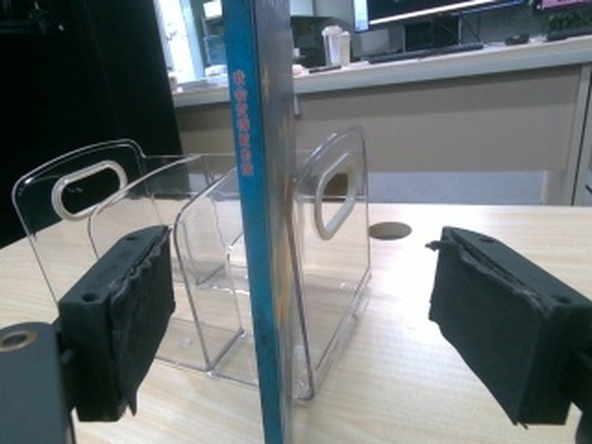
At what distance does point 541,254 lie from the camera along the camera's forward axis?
1.271 ft

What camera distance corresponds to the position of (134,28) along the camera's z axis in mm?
1401

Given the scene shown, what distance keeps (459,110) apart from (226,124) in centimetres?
95.6

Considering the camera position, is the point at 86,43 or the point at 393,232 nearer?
the point at 393,232

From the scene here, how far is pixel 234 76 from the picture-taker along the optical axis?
0.10 metres

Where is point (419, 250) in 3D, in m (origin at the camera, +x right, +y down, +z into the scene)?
(0.124, 0.029, 0.420)

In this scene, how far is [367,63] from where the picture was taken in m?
1.71

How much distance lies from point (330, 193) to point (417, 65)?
53.71 inches

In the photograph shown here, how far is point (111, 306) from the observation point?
66mm

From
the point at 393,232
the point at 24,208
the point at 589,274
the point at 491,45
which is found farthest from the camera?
the point at 491,45

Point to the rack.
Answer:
(87,185)

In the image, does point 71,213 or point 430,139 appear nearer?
point 71,213

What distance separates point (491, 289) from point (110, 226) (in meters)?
0.27

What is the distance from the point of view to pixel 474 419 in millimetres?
235

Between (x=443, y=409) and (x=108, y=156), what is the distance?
1.133ft

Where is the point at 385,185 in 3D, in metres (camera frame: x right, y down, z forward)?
(0.369, -0.150, 1.705)

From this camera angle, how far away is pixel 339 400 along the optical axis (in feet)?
0.84

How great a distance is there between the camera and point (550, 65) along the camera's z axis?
1324 mm
